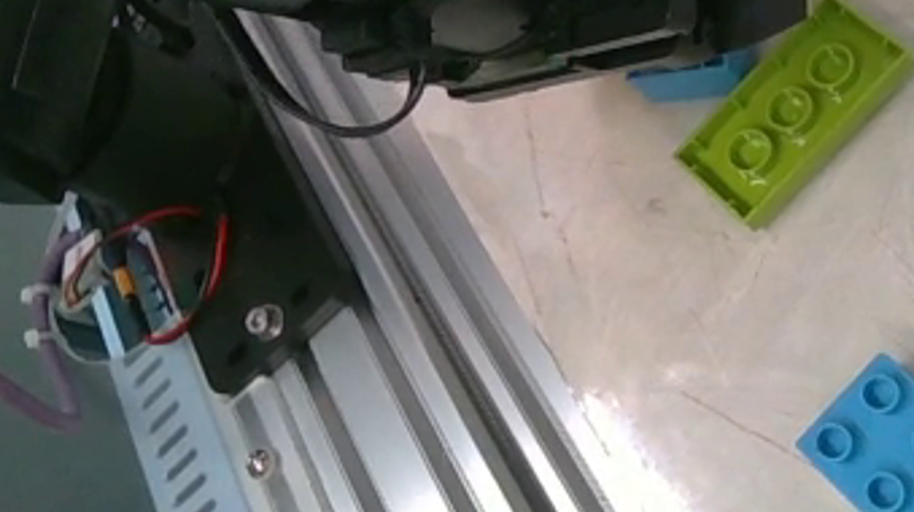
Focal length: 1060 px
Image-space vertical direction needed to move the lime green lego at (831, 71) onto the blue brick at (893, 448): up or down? Down.
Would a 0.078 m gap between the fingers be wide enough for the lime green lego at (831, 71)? Yes.
